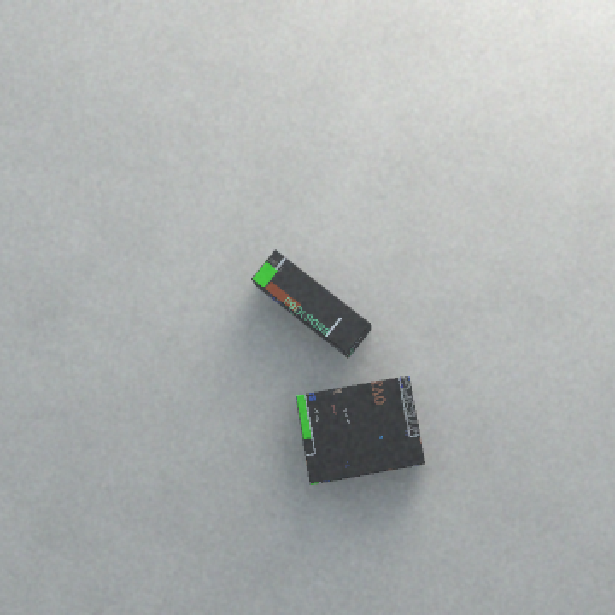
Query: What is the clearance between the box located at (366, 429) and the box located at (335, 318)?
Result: 2.1 centimeters
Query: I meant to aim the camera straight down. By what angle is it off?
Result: 10 degrees
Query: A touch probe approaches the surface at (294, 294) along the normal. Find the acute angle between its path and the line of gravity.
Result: 0 degrees
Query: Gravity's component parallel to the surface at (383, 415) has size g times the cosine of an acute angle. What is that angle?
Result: 90 degrees
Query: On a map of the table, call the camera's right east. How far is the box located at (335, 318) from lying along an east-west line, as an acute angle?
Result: 39 degrees
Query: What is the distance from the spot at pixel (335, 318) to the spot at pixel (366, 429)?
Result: 7.6 centimeters
